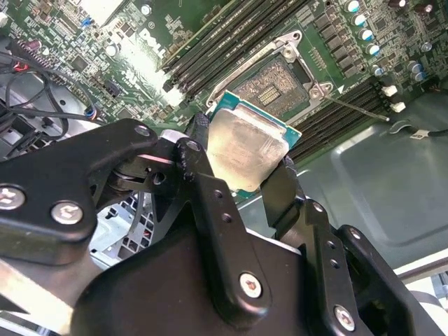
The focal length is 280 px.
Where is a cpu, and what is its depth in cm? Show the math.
Pixel: (245, 150)
Endpoints: (209, 127), (276, 167)
Span in pixels = sqrt((276 - 209)**2 + (167 - 127)**2) = 78 px
Physical span ~ 4.1 cm
Distance = focal length * physical span / span in pixels = 280 * 4.1 / 78 = 14.7 cm
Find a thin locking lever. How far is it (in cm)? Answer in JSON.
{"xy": [357, 108], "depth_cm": 26.4}
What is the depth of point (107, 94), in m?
0.262
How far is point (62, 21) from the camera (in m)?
0.226
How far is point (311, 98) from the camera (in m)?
0.258
